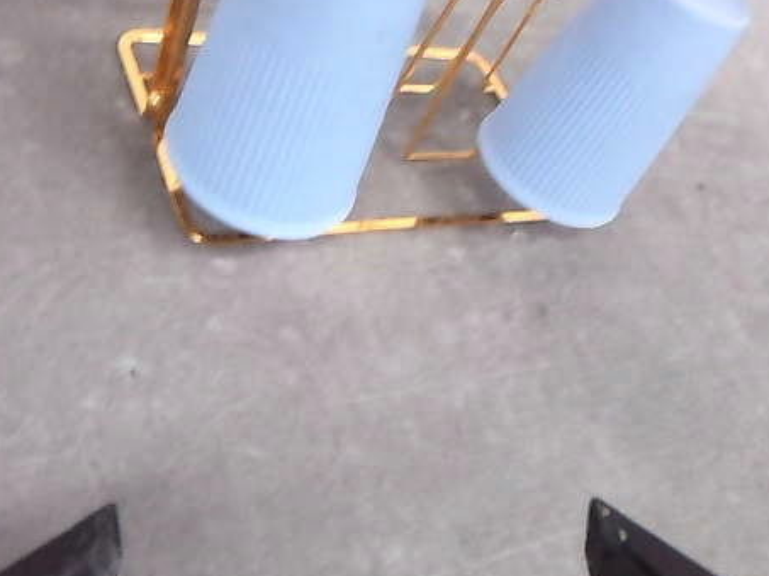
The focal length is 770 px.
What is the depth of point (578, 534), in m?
0.345
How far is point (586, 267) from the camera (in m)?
0.438
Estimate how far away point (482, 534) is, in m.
0.327
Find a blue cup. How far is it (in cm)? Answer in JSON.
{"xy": [591, 114], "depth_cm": 35.4}
